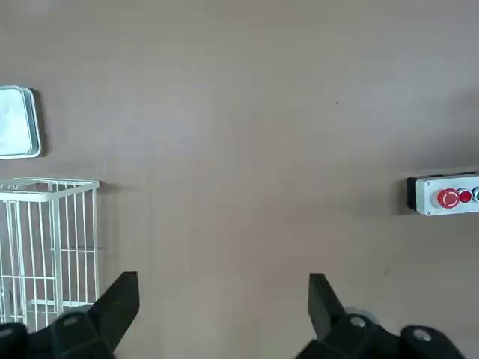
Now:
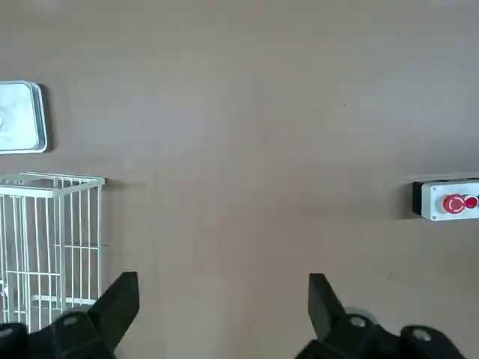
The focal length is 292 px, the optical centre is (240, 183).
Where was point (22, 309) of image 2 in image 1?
[19, 313]
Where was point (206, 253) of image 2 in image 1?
[202, 254]
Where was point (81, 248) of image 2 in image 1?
[78, 251]
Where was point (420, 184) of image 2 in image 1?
[414, 179]
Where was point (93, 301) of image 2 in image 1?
[91, 303]
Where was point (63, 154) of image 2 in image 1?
[57, 158]
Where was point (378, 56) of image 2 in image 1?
[368, 52]
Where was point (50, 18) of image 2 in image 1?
[40, 23]
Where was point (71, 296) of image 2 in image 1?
[68, 299]
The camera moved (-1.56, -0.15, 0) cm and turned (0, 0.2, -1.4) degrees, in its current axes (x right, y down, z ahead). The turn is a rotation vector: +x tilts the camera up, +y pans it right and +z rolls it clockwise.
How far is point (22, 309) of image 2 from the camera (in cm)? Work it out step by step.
Same point in image 1: (19, 313)
Lens distortion: small
With the camera's turn undone = (19, 313) rotated by (0, -0.2, 1.4) degrees = (14, 308)
Parallax in x = 14 − 22 = -8 px, too small to triangulate
Estimated depth ≈ 68.5 cm
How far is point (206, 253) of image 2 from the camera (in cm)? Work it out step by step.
Same point in image 1: (202, 254)
Lens distortion: small
With the camera's turn undone = (202, 254) rotated by (0, -0.2, 1.4) degrees = (199, 253)
Parallax in x = 199 − 206 = -7 px, too small to triangulate
Estimated depth ≈ 66.2 cm
